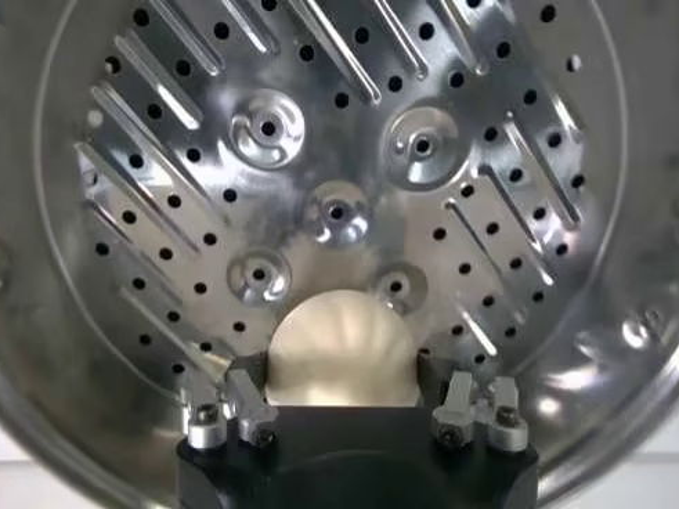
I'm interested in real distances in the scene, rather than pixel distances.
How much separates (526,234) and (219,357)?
0.589 feet

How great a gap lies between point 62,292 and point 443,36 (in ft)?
0.694

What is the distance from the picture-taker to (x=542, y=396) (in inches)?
9.28

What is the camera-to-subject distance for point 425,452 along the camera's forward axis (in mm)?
144

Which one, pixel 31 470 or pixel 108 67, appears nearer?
pixel 108 67

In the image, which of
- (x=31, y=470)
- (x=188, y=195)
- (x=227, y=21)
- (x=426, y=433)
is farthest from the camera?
(x=31, y=470)

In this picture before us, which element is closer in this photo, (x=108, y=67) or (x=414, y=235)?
(x=108, y=67)

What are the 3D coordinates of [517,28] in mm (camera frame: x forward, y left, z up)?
(198, -77, 98)

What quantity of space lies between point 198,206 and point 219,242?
2.1 centimetres

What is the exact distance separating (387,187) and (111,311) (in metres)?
0.155

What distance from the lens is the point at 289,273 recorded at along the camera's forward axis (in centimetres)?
23.2

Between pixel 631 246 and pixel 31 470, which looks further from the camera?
pixel 31 470

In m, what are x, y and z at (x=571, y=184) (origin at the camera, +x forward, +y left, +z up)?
(0.228, -0.115, 0.034)

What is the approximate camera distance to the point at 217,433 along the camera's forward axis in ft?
0.465

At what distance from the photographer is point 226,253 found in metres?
0.228

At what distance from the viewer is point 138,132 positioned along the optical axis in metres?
0.203

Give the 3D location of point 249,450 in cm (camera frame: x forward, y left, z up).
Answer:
(14.2, 2.9, -6.2)

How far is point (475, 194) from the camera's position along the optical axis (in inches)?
8.82

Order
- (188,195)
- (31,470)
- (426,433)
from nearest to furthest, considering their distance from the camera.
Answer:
(426,433)
(188,195)
(31,470)

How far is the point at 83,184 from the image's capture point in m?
0.210

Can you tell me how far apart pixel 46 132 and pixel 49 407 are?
4.61 inches

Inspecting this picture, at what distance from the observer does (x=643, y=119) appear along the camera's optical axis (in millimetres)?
202

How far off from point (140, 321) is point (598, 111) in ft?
0.817
